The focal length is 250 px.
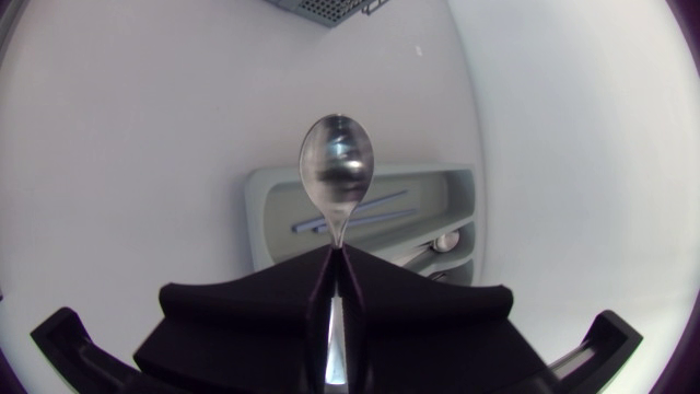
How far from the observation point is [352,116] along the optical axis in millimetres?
281

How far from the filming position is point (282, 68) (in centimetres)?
22.5

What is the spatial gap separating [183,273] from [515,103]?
71.1cm

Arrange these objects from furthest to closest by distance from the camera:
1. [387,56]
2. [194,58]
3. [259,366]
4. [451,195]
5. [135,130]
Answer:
[451,195]
[387,56]
[194,58]
[135,130]
[259,366]

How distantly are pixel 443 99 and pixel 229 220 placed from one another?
0.43 m

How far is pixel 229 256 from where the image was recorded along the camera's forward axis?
0.19 metres

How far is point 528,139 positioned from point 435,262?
41.4 centimetres

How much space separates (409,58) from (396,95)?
0.10m

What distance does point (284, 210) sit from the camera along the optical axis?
22.2 centimetres

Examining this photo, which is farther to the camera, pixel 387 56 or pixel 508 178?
pixel 508 178

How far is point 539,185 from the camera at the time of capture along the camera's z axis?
463 mm

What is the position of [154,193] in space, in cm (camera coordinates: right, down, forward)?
(-14.1, 0.7, 15.2)

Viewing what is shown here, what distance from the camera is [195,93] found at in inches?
6.77

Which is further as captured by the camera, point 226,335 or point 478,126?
point 478,126

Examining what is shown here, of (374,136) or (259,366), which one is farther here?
(374,136)

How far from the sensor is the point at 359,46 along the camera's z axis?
0.30m

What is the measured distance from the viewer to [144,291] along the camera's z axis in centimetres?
13.7

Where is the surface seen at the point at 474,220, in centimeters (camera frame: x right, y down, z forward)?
(22.2, 5.9, 36.6)

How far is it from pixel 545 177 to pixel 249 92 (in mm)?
632

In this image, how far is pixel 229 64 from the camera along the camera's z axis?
0.624ft

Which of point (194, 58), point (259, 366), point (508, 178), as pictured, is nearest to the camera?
point (259, 366)

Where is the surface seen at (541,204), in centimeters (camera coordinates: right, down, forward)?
(49.5, 4.8, 46.1)

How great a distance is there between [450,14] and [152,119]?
0.76 meters
